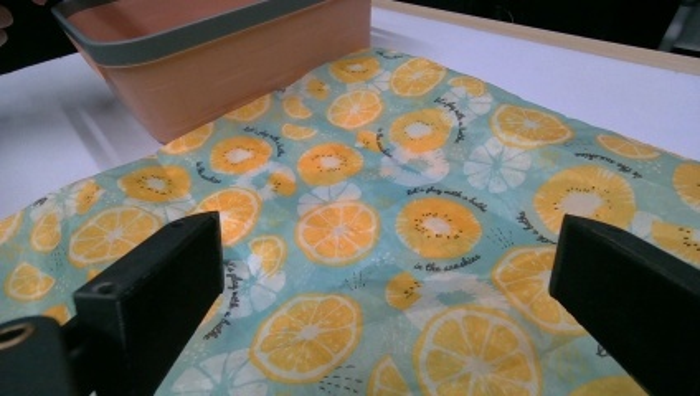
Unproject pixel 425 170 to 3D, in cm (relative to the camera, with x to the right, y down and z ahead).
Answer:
(5.3, -2.0, 24.7)

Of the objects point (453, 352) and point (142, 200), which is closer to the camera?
point (453, 352)

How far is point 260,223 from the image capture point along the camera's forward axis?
0.751 ft

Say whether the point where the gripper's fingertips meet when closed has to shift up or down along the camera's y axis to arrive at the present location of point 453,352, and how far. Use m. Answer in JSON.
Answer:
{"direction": "down", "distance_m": 0.056}

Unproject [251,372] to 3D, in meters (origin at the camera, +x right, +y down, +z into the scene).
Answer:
(-0.043, 0.077, 0.159)

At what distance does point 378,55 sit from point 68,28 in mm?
254

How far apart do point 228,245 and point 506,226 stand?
164mm

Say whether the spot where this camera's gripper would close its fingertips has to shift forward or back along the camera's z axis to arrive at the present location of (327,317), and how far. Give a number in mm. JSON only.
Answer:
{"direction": "forward", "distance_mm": 61}

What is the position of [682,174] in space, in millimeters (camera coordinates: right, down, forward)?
(181, -14, 192)

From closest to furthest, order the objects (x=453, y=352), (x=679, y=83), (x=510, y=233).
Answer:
(x=453, y=352) → (x=510, y=233) → (x=679, y=83)

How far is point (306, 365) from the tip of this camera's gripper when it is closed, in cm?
8.1

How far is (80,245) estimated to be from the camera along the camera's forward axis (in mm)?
216

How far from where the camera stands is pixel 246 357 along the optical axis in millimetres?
165

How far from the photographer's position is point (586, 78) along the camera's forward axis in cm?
30.8

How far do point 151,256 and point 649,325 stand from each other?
0.310ft

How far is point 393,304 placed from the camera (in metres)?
0.171

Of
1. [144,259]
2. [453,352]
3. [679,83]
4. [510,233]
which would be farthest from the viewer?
[679,83]

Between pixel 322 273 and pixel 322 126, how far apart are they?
140 millimetres

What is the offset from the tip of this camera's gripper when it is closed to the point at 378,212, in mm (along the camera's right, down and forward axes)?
(10, 0, 112)

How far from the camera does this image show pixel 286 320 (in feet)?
0.586

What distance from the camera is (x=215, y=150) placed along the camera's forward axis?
28.6 centimetres

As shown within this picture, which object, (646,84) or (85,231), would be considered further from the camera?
(646,84)

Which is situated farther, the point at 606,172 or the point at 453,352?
the point at 606,172

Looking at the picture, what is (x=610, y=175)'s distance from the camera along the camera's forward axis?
199mm

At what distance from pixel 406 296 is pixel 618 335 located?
107 millimetres

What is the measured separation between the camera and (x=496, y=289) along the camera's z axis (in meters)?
0.170
